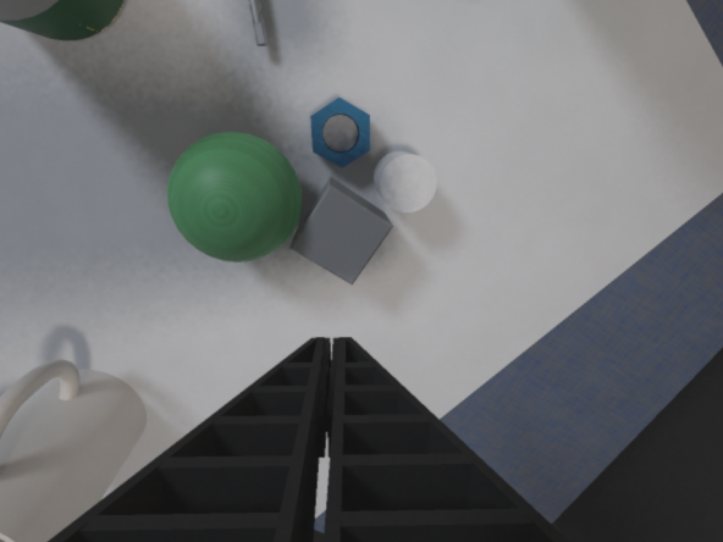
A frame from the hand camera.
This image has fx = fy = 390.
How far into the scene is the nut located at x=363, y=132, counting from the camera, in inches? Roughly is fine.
8
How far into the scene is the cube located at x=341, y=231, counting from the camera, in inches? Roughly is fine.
8
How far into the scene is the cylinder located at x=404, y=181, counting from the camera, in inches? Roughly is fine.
8
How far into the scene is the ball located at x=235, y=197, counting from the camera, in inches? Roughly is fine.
7
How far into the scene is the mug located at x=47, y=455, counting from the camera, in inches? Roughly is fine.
8
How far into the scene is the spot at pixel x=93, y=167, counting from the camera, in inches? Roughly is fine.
9
